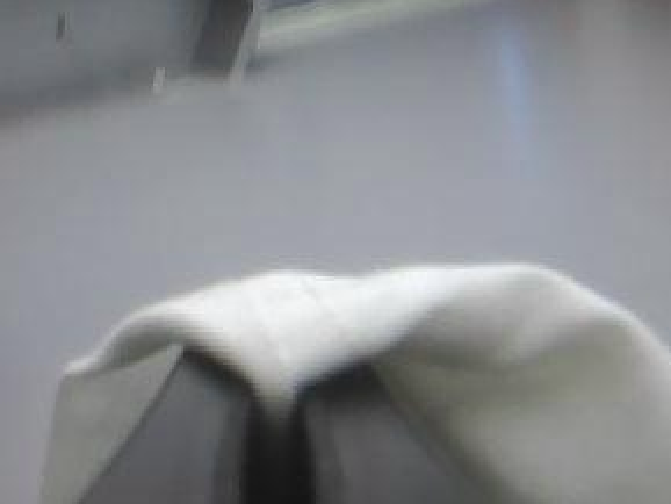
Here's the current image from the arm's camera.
Is the surface at [284, 305] further back in the scene than the surface at [124, 173]? Write 1 for yes and 0 for no.
Answer:
0
what depth is the surface at [117, 12] at
In feet, please.
Answer:
14.9 feet
Can you tell how much farther the camera is from the surface at [314, 1] than from the surface at [354, 474]? In feet, please.
Answer:
15.3 feet
Where along the depth axis is the surface at [207, 407], counting from the camera? In feet, please.
Answer:
0.3 feet
The surface at [175, 152] is how far from the camera? In feet, please.
Answer:
13.5 feet
